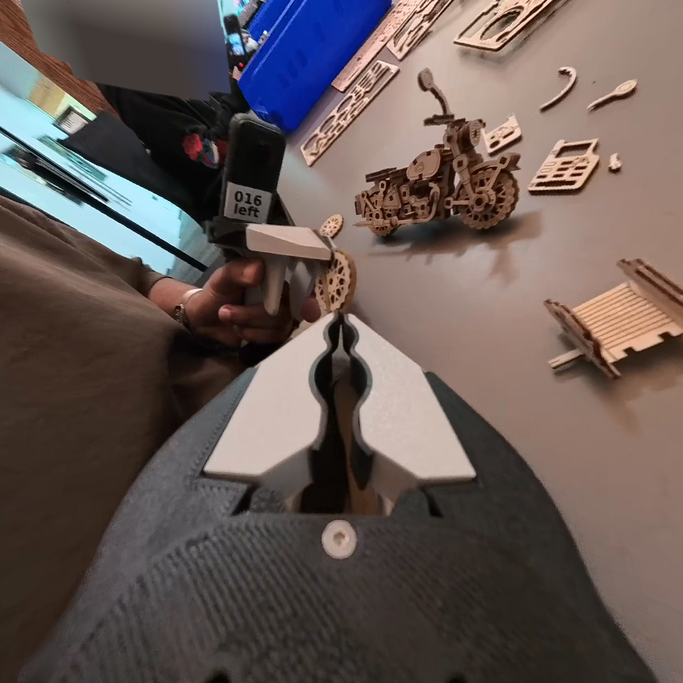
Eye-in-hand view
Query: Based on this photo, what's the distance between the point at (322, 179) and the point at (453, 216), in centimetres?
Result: That's roughly 24.3 cm.
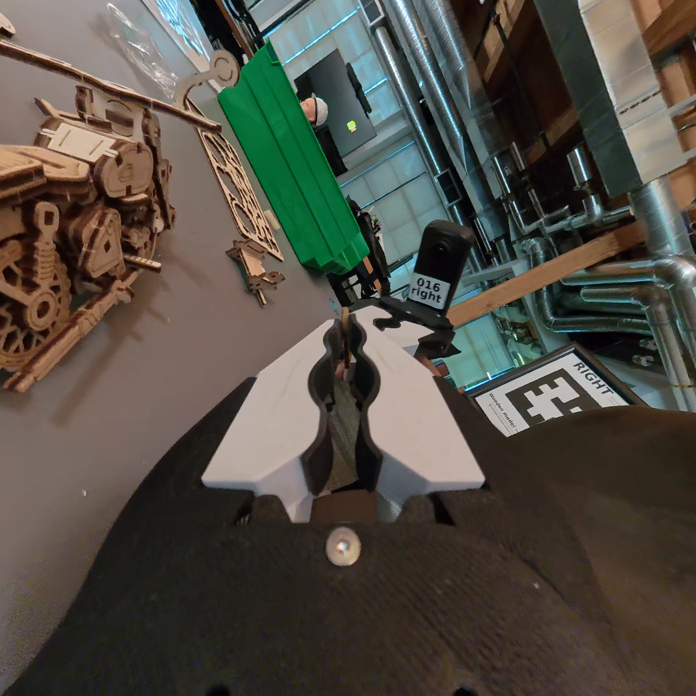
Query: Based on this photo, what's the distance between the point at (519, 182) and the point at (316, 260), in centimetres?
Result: That's roughly 470.7 cm.
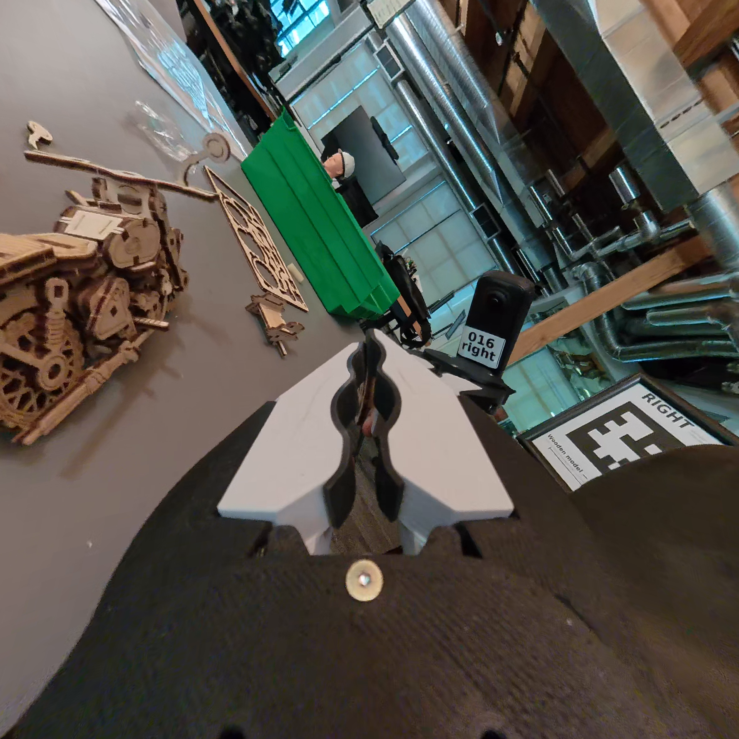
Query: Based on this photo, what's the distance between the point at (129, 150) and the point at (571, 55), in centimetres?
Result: That's roughly 319.2 cm.
